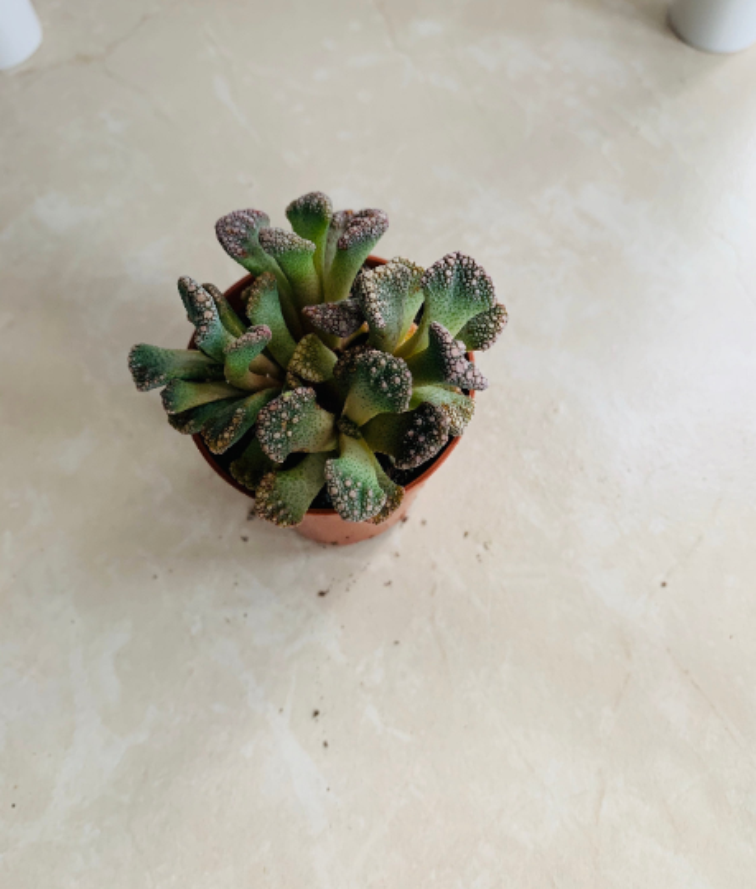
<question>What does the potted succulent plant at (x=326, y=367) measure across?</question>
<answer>roughly 9.0 centimetres</answer>
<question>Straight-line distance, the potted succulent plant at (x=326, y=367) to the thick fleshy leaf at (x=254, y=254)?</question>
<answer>roughly 3.9 centimetres</answer>
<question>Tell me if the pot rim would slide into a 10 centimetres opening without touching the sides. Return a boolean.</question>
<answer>true</answer>
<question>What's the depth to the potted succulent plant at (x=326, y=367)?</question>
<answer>roughly 29.3 centimetres</answer>
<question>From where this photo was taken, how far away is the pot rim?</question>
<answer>roughly 31.1 centimetres</answer>
